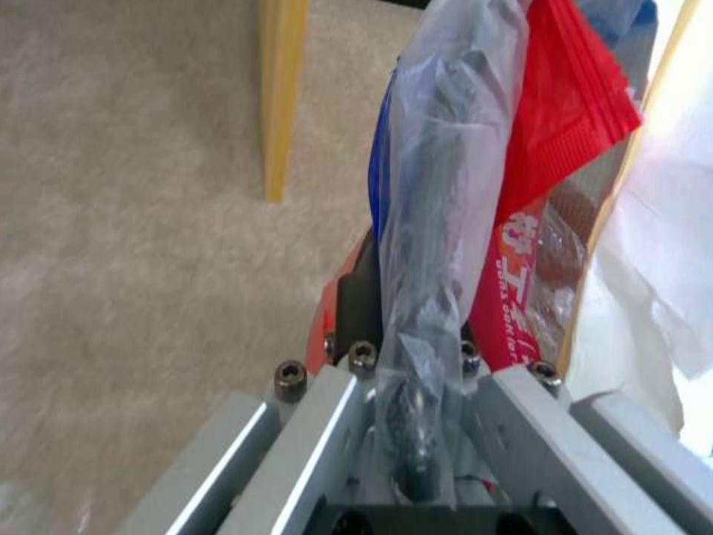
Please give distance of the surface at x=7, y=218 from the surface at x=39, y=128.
11.4 cm.
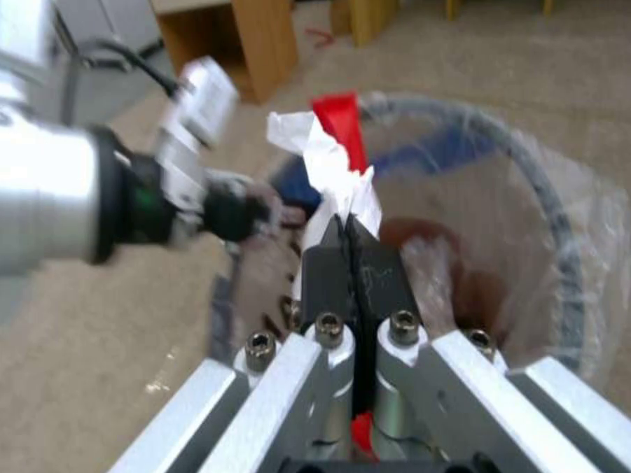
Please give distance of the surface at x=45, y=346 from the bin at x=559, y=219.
97.5 cm.
